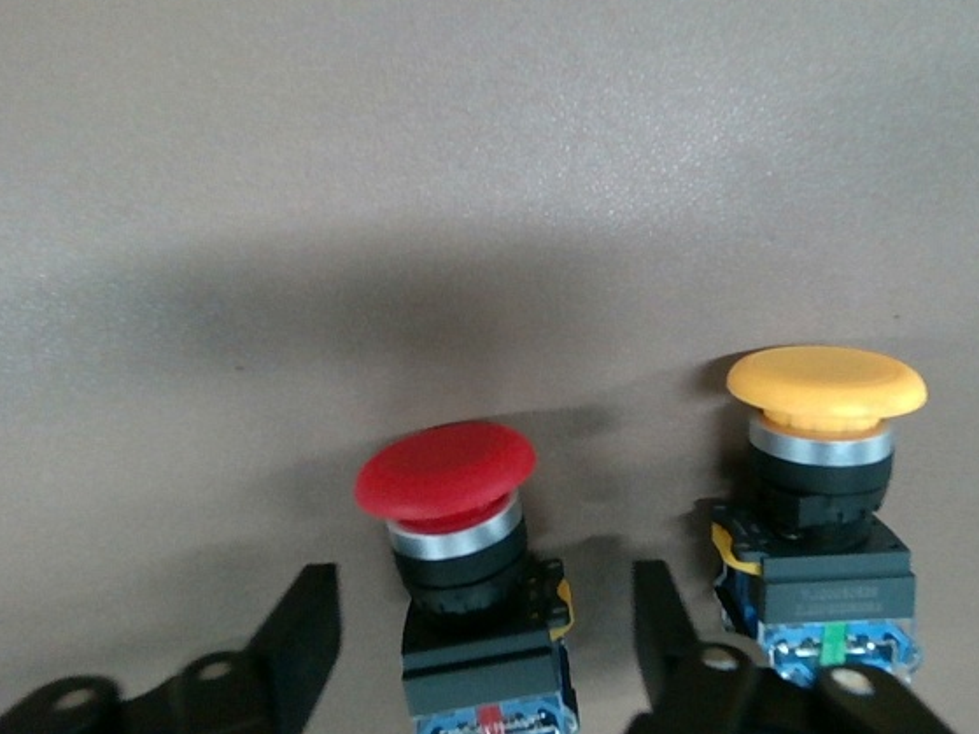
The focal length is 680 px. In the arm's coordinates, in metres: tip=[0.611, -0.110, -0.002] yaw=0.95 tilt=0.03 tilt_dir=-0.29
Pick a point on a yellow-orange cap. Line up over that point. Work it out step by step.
Yellow-orange cap: pixel (825, 384)
Going straight down, the gripper lands at: (484, 587)
Error right in the image ≈ 0.071 m
Error up in the image ≈ 0.053 m
Image right, in the arm's axes = (cos(yaw), sin(yaw)) = (cos(0.95), sin(0.95)) = (0.582, 0.813)
Image up, in the arm's axes = (-sin(yaw), cos(yaw)) = (-0.813, 0.582)
Move = error right × image right + error up × image up = 0.071 × (0.582, 0.813) + 0.053 × (-0.813, 0.582) = (-0.002, 0.089) m
Target = tip + move = (0.611, -0.110) + (-0.002, 0.089) = (0.609, -0.021) m
Distance to move = √((-0.002)² + 0.089²) = 0.089 m
Lined up before the move (within 0.02 m)? 0.089 ≥ 0.02, so no
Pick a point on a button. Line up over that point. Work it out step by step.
Button: pixel (464, 568)
Going straight down, the gripper lands at: (484, 587)
Error right in the image ≈ -0.002 m
Error up in the image ≈ 0.015 m
Image right, in the arm's axes = (cos(yaw), sin(yaw)) = (cos(0.95), sin(0.95)) = (0.582, 0.813)
Image up, in the arm's axes = (-sin(yaw), cos(yaw)) = (-0.813, 0.582)
Move = error right × image right + error up × image up = -0.002 × (0.582, 0.813) + 0.015 × (-0.813, 0.582) = (-0.013, 0.007) m
Target = tip + move = (0.611, -0.110) + (-0.013, 0.007) = (0.598, -0.103) m
Distance to move = √((-0.013)² + 0.007²) = 0.015 m
Lined up before the move (within 0.02 m)? 0.015 < 0.02, so yes
